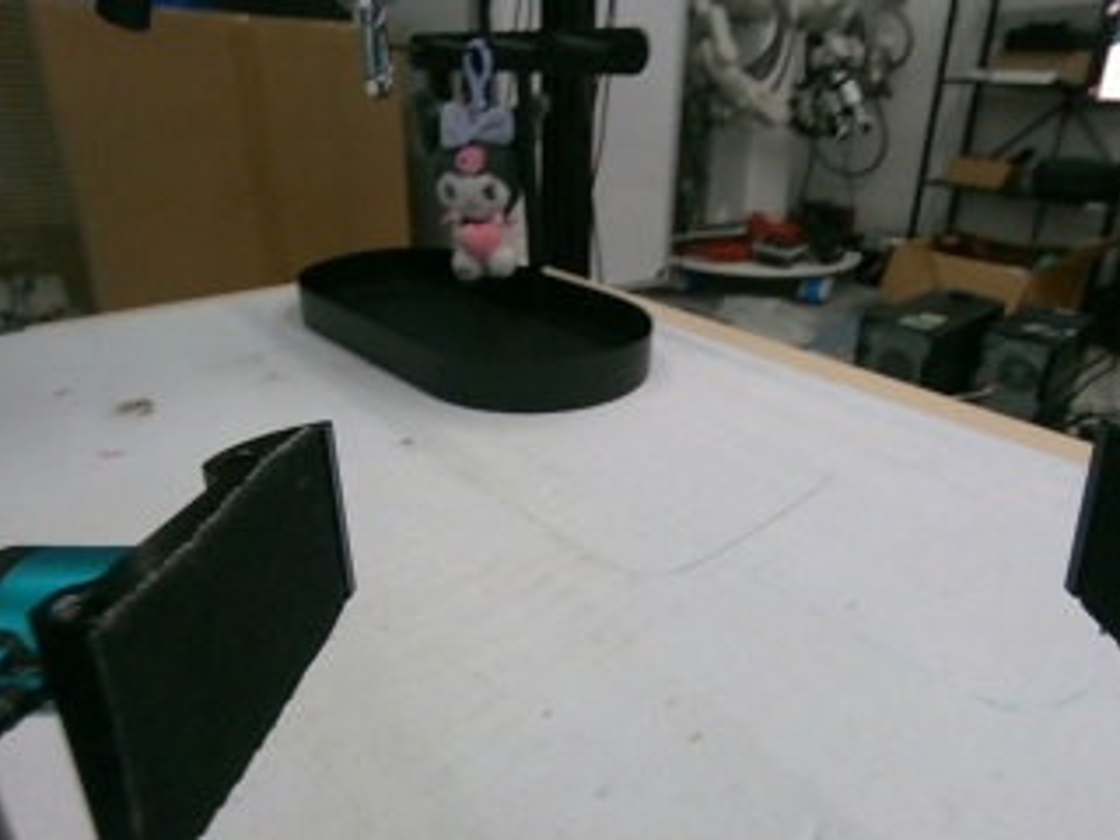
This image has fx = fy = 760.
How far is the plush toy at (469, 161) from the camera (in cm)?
53.1
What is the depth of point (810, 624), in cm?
26.8
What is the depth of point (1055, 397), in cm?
163.9
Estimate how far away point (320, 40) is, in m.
1.783
